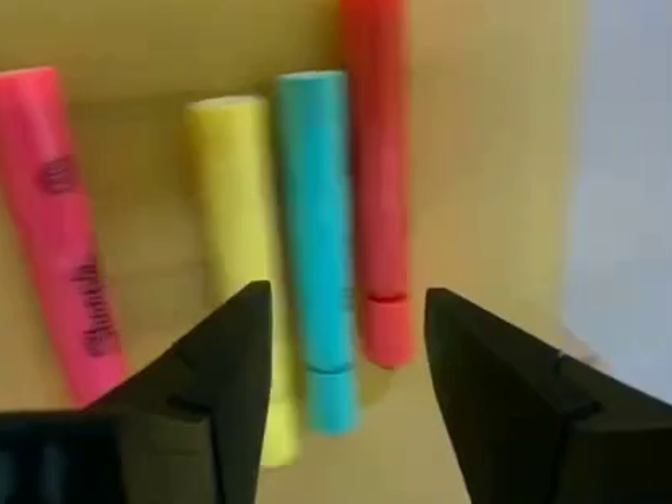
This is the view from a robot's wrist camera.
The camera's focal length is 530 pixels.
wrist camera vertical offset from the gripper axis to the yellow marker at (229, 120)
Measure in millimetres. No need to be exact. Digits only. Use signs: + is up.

33

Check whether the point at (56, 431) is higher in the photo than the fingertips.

no

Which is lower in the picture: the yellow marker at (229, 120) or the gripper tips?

the gripper tips

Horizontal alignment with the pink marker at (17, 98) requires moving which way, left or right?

left

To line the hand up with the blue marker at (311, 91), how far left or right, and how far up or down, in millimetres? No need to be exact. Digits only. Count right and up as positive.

[-9, 39]

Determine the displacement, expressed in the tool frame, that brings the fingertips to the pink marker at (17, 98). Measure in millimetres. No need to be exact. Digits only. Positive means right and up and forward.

[-72, 41, 17]

